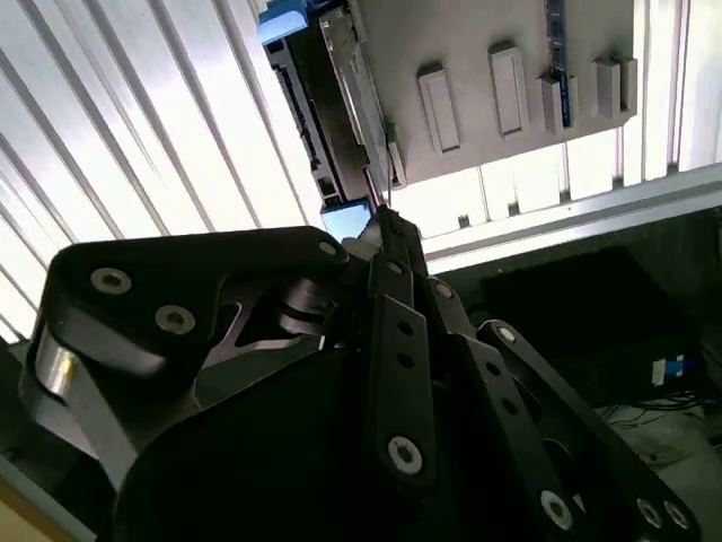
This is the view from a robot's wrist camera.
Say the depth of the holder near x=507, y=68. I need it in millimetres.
282
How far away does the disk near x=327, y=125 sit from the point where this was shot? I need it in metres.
0.169
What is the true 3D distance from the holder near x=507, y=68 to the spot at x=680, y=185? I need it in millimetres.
174
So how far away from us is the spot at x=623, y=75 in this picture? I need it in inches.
10.8
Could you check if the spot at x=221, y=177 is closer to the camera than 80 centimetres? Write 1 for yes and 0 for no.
1
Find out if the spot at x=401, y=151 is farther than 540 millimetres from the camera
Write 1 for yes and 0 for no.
0
